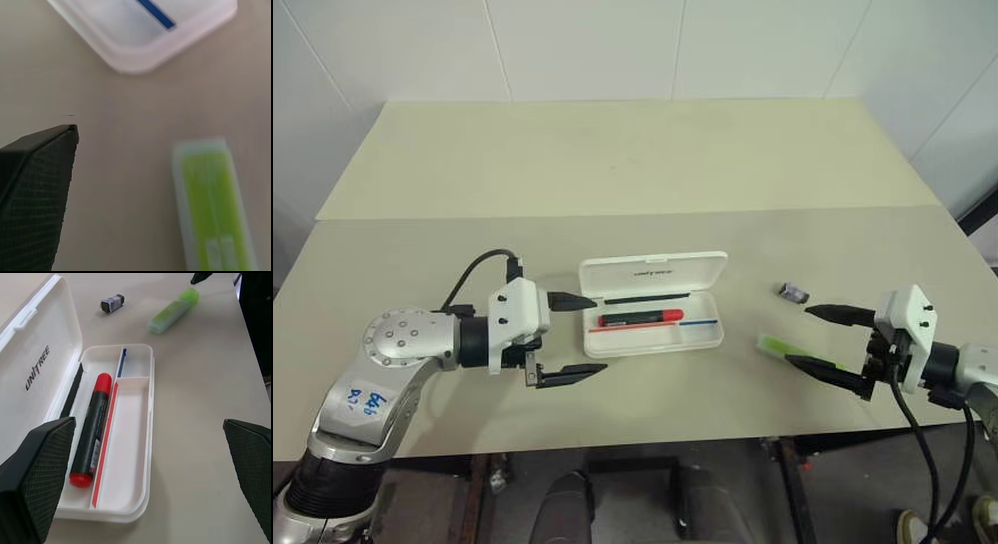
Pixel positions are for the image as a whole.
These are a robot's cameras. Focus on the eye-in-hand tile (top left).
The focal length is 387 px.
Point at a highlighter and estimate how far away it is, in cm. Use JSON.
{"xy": [220, 241], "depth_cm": 15.6}
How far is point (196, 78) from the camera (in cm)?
19.8
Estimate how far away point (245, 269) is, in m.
0.149
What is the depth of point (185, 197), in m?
0.165
